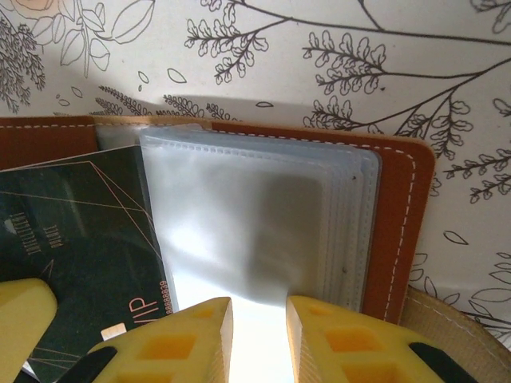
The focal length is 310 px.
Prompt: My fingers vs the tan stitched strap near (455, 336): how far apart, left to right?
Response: Roughly 5.0 cm to the right.

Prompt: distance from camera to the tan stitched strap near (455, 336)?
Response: 8.0 cm, roughly.

